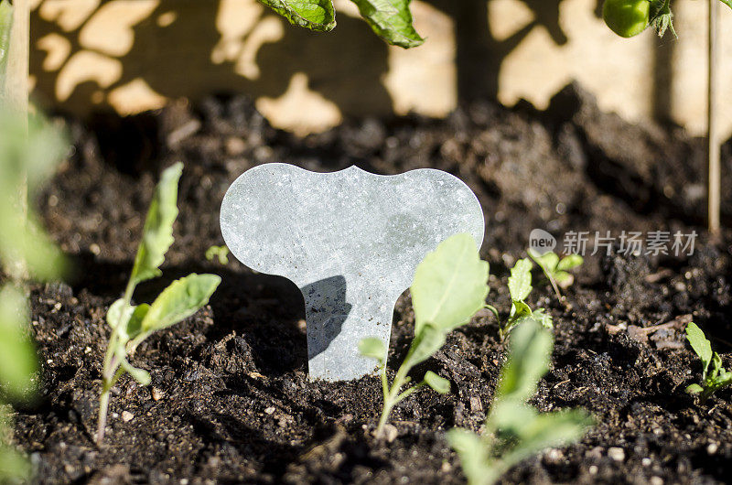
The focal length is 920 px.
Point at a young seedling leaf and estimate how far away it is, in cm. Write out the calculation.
Position in the image: (157, 227)
Edge pixels: (142, 281), (177, 163)
Span in pixels = √((177 - 142)² + (281 - 163)²) = 123 px
True span ≈ 3.4 cm
Depth = focal length × true span / span in pixels = 920 × 3.4 / 123 = 25.4 cm
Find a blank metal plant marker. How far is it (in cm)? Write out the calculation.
Position in the image: (345, 245)
Edge pixels: (231, 253), (482, 234)
Span in pixels = √((482 - 231)² + (253 - 234)²) = 252 px
True span ≈ 8.8 cm
Depth = focal length × true span / span in pixels = 920 × 8.8 / 252 = 32.1 cm
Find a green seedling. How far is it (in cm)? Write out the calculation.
Position in the image: (163, 306)
Edge pixels: (100, 443), (182, 166)
Span in pixels = √((182 - 100)² + (443 - 166)²) = 289 px
True span ≈ 8.6 cm
Depth = focal length × true span / span in pixels = 920 × 8.6 / 289 = 27.4 cm
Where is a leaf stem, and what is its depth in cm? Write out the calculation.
Position in the image: (392, 395)
Edge pixels: (376, 438), (403, 364)
Span in pixels = √((403 - 376)² + (438 - 364)²) = 79 px
True span ≈ 2.4 cm
Depth = focal length × true span / span in pixels = 920 × 2.4 / 79 = 27.9 cm
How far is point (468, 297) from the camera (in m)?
0.280
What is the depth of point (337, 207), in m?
0.320
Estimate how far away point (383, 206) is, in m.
0.320
